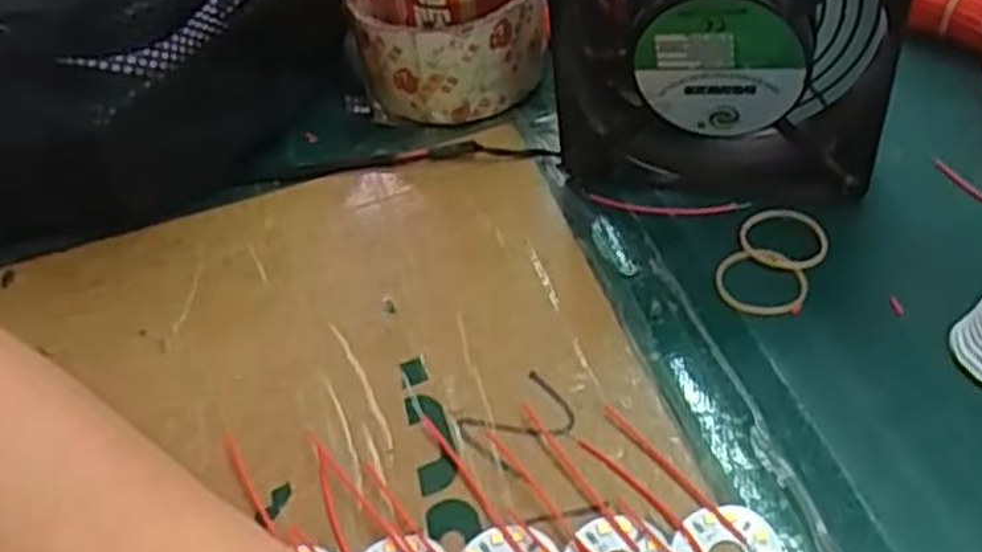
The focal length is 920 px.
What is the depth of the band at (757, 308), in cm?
33.0
